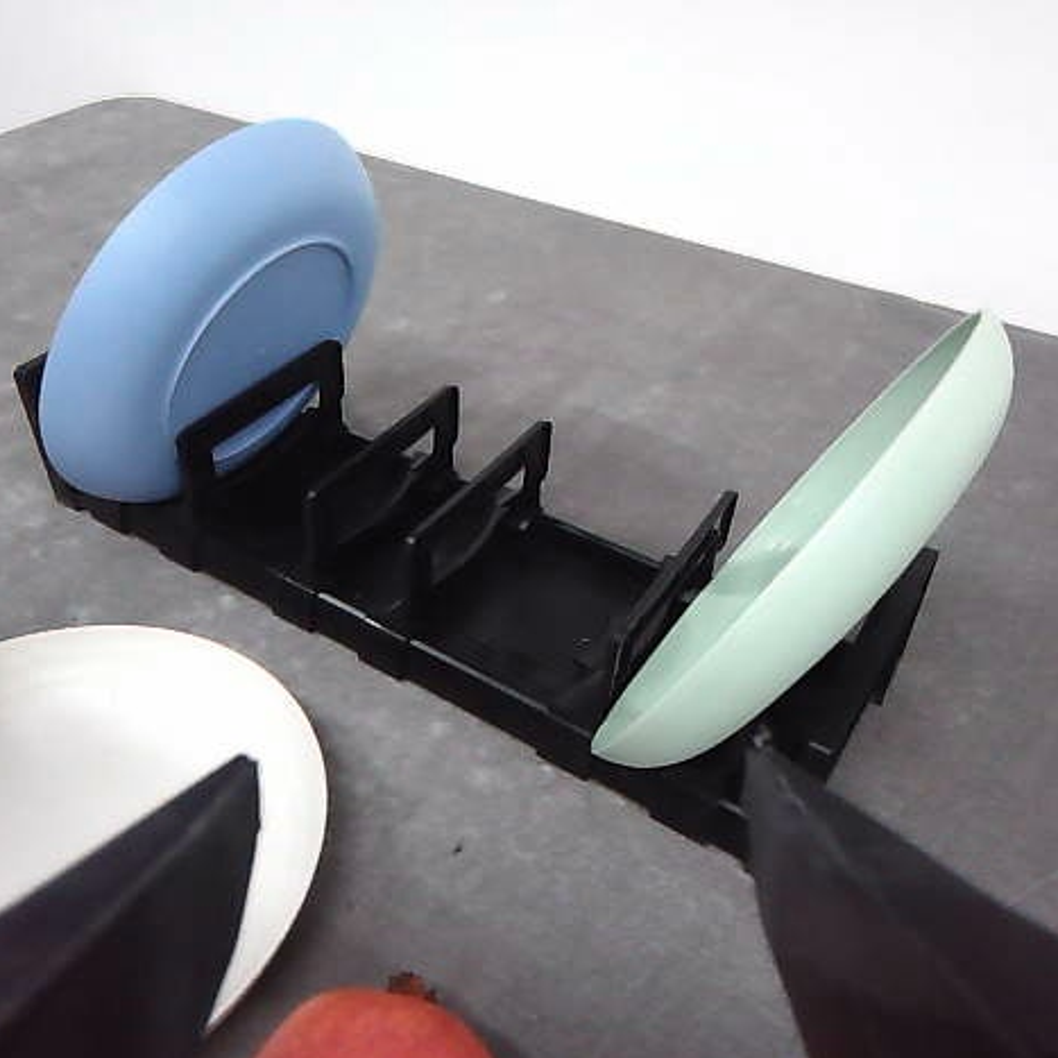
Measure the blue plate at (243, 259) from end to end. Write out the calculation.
Real size ≈ 17.8 cm
Endpoints: (46, 447), (360, 162)
Size in pixels = √((360 - 46)² + (447 - 162)²) = 424 px
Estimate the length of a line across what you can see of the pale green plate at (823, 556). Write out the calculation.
Real size ≈ 16.9 cm
Endpoints: (635, 765), (1009, 349)
Size in pixels = √((1009 - 635)² + (765 - 349)²) = 559 px
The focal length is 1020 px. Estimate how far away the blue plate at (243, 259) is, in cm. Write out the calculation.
Distance = focal length · real size / size in pixels = 1020 · 17.8 / 424 = 42.8 cm
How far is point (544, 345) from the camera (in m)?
0.66
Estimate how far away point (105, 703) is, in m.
0.42
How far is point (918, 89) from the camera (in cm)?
63.8
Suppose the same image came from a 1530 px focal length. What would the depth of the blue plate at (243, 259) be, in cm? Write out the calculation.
Distance = focal length · real size / size in pixels = 1530 · 17.8 / 424 = 64.2 cm
